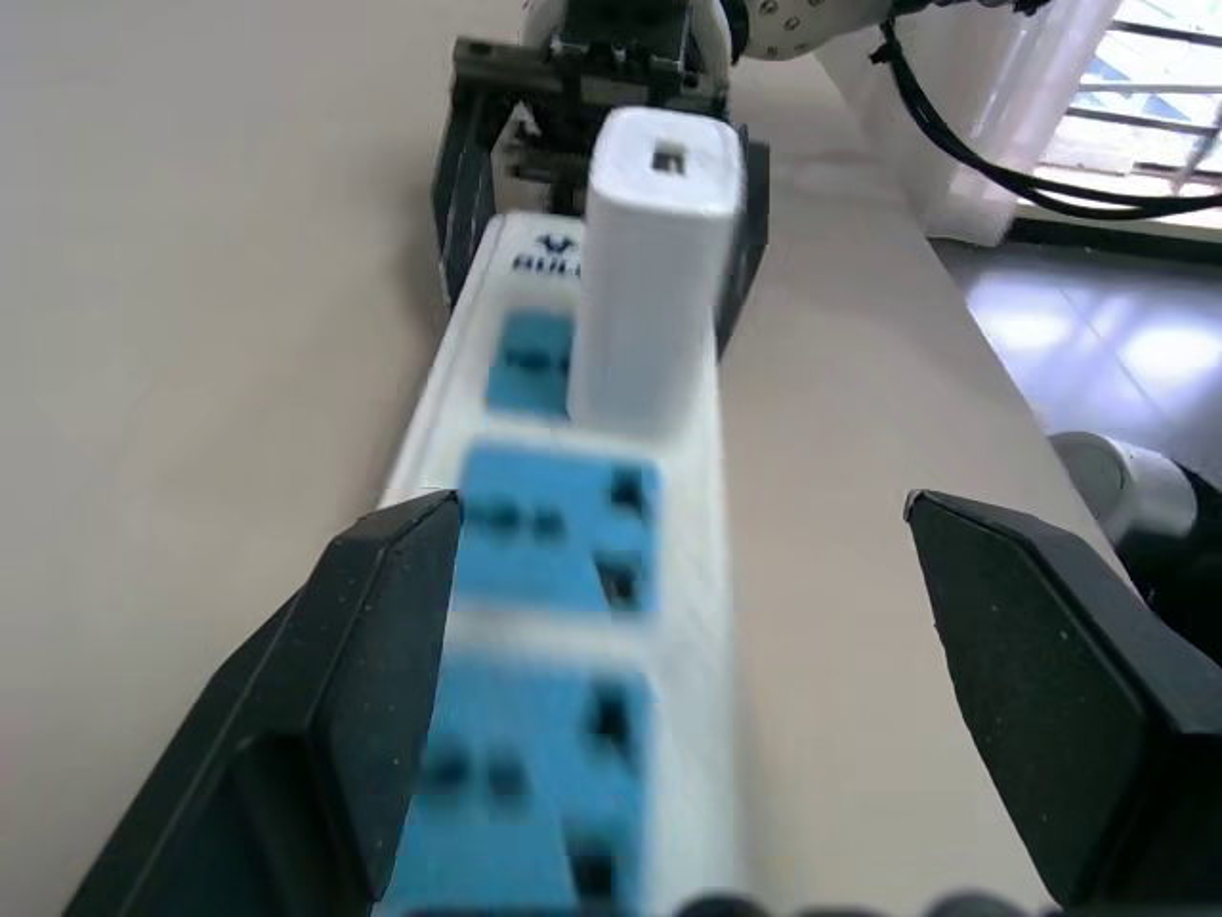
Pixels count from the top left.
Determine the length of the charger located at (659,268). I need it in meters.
0.053 m.
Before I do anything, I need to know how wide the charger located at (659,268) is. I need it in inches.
0.8 in.
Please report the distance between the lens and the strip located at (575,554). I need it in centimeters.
12.0 cm.
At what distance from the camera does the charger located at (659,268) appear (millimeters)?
112 mm.
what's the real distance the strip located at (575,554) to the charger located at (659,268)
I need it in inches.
1.8 in.
